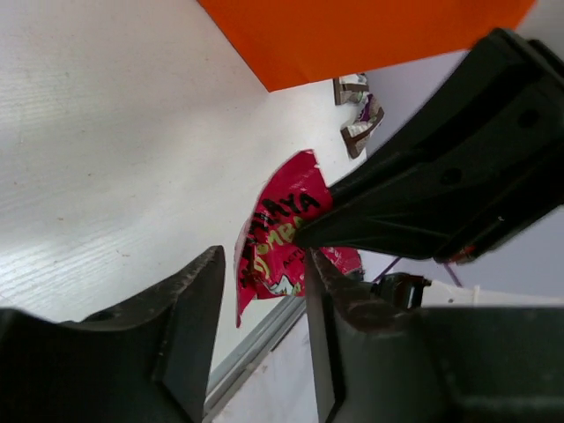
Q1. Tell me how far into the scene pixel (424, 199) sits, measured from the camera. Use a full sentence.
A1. The distance between the lens and pixel (424, 199) is 16.9 centimetres.

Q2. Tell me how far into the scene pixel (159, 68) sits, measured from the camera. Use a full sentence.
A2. The distance between the lens and pixel (159, 68) is 29.8 centimetres.

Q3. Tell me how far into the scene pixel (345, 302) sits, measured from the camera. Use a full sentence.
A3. The distance between the lens and pixel (345, 302) is 8.5 centimetres.

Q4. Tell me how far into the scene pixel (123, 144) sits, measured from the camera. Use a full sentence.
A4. The distance between the lens and pixel (123, 144) is 27.1 centimetres.

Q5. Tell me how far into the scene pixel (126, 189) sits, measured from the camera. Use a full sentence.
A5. The distance between the lens and pixel (126, 189) is 27.4 centimetres.

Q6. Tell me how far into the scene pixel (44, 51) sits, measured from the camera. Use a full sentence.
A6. The distance between the lens and pixel (44, 51) is 22.5 centimetres.

